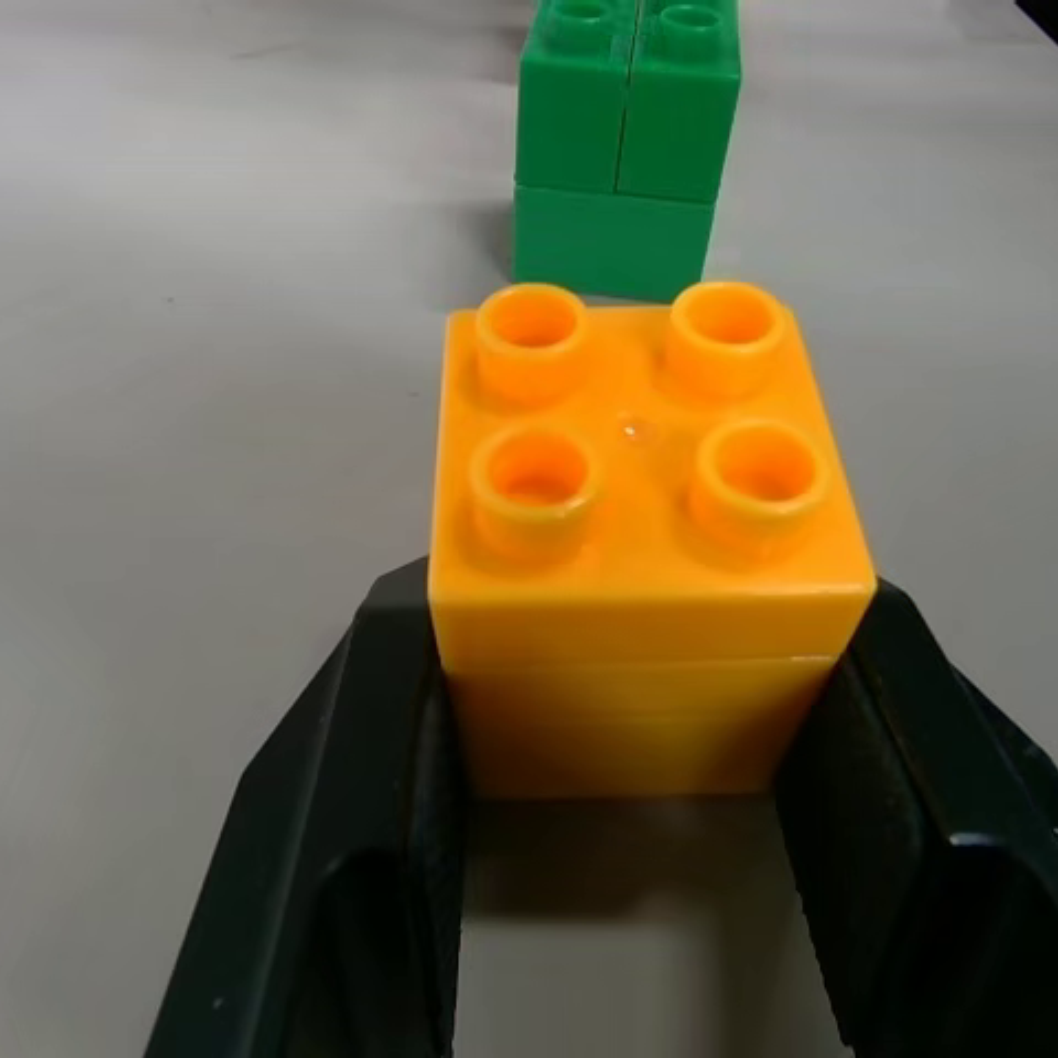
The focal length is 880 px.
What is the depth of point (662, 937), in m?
0.075
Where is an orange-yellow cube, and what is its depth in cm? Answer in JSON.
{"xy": [649, 532], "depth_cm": 6.6}
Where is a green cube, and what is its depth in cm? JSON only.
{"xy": [631, 131], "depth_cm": 12.3}
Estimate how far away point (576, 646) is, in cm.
6.8
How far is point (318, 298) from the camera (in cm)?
13.9
